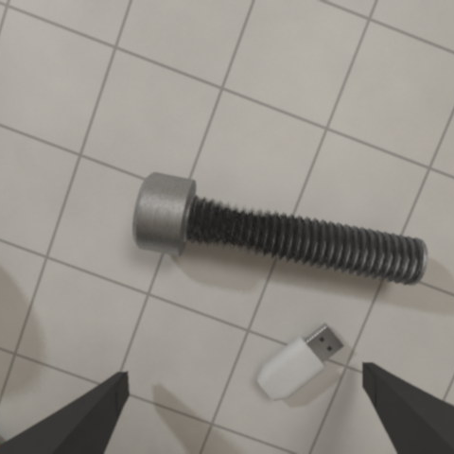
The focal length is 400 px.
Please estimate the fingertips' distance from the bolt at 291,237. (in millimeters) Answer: Distance is 66 millimeters.
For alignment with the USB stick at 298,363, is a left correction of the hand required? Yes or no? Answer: No.
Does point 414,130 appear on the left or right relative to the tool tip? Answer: That's right.
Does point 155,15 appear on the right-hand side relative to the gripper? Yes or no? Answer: No.
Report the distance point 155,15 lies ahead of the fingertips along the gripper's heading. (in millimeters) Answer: That'd be 9 millimeters.
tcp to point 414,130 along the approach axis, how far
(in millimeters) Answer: Around 8 millimeters forward.
